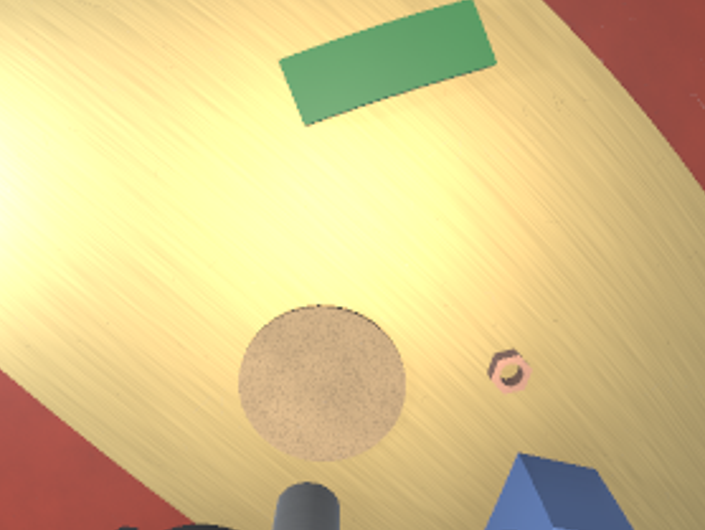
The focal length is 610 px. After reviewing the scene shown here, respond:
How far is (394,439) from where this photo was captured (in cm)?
31.9

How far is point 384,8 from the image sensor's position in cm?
27.4

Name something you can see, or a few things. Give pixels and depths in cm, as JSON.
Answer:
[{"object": "nut", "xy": [516, 379], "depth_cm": 30.7}, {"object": "block", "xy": [386, 62], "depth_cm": 26.0}, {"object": "coaster", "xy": [323, 384], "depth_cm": 30.7}]

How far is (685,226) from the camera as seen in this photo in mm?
296

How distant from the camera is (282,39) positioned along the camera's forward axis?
0.276 meters

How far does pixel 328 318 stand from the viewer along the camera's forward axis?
0.300 m

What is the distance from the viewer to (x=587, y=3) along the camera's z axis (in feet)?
0.900

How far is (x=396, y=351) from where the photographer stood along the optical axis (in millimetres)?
304

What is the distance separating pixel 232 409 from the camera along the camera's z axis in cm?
31.4

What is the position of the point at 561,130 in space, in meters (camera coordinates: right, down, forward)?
(0.102, -0.068, 0.286)
